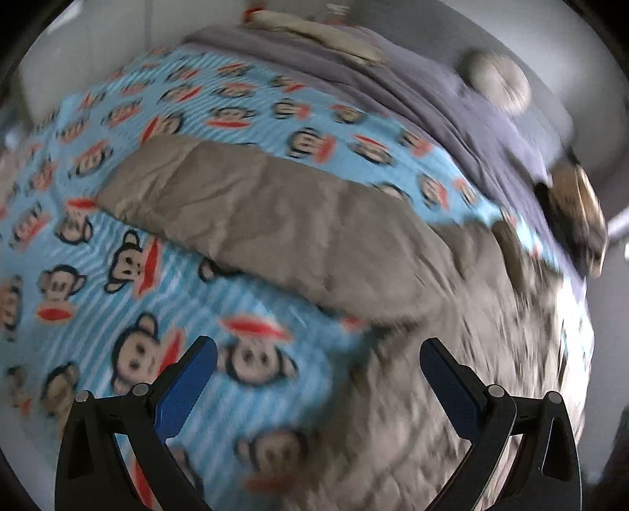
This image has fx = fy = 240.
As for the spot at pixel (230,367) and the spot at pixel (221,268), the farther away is the spot at pixel (221,268).
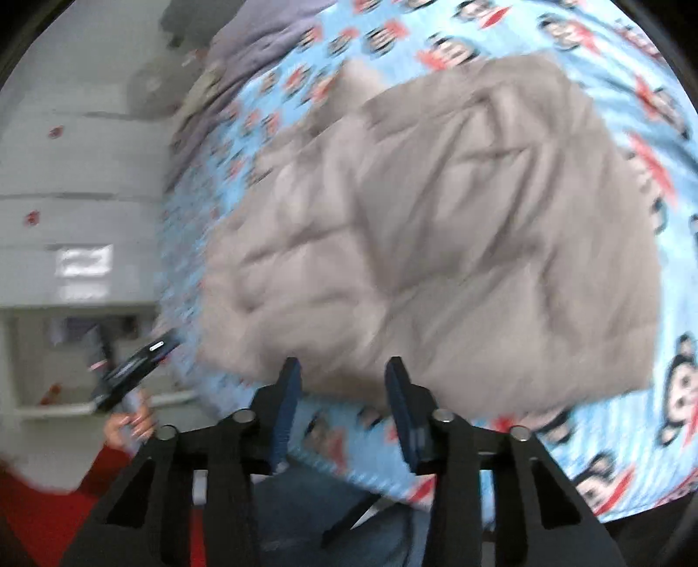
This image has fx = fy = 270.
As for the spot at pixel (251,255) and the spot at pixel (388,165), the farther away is the spot at pixel (251,255).
